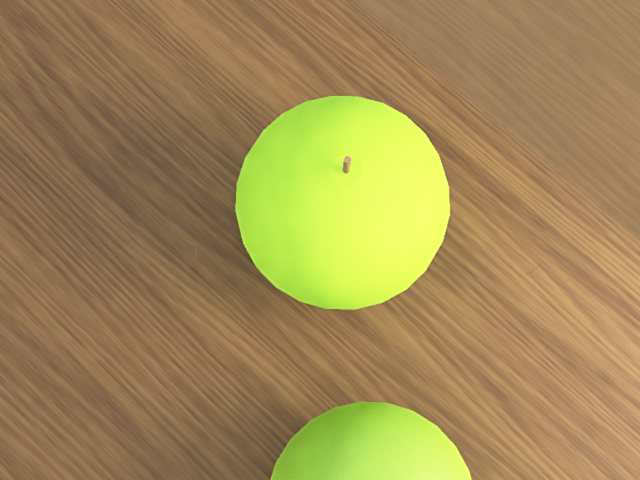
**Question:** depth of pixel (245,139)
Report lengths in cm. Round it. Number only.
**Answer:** 37

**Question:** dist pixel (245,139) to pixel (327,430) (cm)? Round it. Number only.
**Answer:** 14

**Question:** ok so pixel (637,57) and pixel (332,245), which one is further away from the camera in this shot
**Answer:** pixel (637,57)

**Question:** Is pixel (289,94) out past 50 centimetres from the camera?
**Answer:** no

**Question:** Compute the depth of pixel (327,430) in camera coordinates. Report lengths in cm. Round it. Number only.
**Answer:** 29

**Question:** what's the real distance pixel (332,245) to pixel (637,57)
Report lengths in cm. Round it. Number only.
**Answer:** 88

